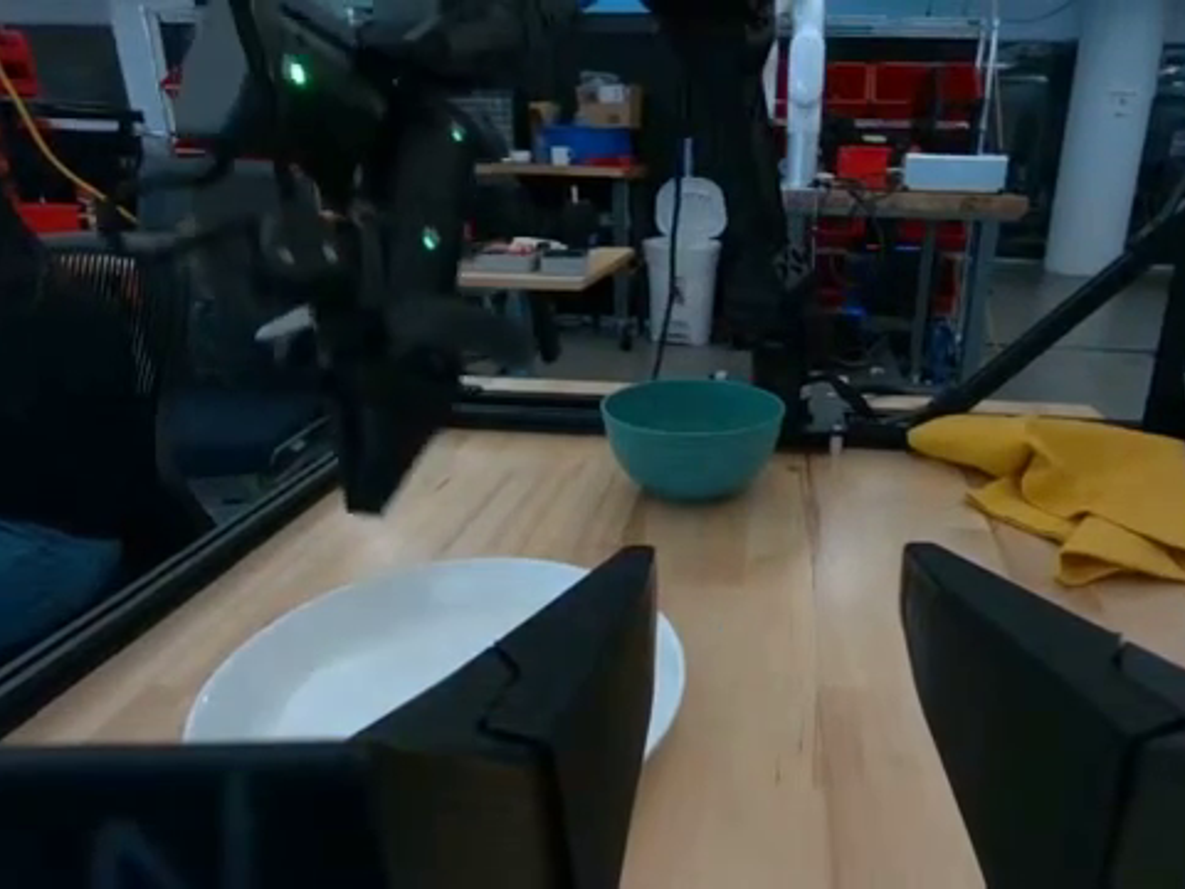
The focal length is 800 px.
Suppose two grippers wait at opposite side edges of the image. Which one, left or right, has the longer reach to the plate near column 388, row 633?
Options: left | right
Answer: right
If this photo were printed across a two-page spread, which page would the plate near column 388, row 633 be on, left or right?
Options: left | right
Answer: left
